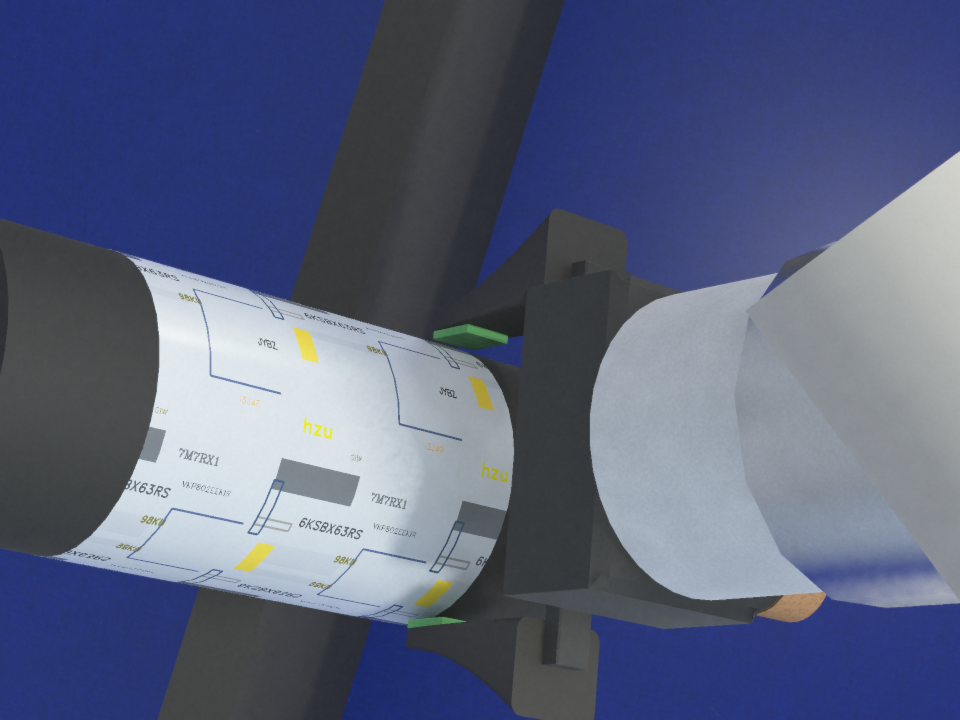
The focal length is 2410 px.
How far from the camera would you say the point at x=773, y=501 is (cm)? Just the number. 50.8
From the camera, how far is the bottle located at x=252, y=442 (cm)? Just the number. 57.2
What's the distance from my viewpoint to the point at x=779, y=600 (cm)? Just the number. 72.6
